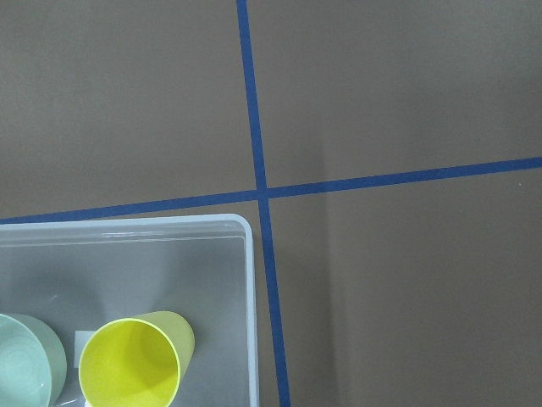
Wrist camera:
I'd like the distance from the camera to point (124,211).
about 384 millimeters
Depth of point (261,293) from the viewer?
about 371 millimeters
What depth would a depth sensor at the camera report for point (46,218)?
about 388 millimeters
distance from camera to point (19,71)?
about 398 millimeters
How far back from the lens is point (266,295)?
about 371 millimeters
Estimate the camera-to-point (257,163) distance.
about 379 millimeters
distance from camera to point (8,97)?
about 397 millimeters
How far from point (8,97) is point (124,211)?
about 169 millimeters
